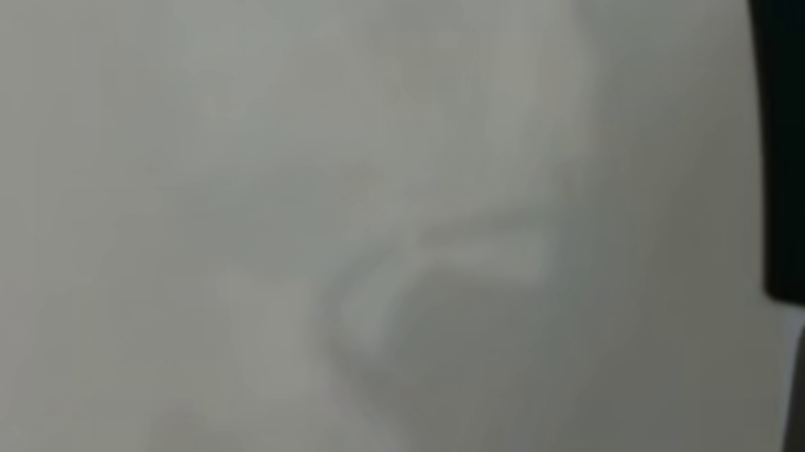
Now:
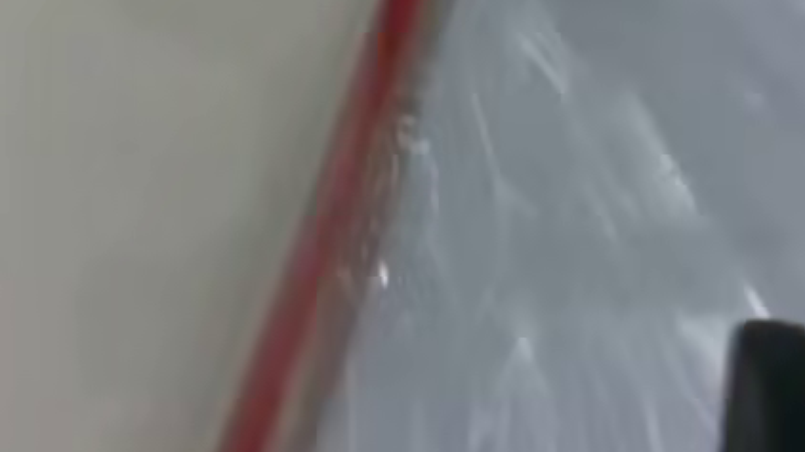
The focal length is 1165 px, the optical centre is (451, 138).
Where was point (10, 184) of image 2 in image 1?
out of view
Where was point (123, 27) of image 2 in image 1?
out of view
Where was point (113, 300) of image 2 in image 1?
out of view
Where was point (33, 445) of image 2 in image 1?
out of view
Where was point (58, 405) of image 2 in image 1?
out of view
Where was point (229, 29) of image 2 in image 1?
out of view
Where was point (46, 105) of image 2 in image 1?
out of view
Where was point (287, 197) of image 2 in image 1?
out of view
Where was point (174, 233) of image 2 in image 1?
out of view
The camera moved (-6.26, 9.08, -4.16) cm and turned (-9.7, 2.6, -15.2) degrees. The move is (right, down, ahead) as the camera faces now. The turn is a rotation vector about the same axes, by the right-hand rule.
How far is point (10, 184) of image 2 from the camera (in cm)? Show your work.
Same point in image 1: out of view, so can't triangulate
Depth ≈ 26.6 cm
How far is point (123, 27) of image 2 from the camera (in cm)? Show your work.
Same point in image 1: out of view, so can't triangulate
Depth ≈ 28.9 cm
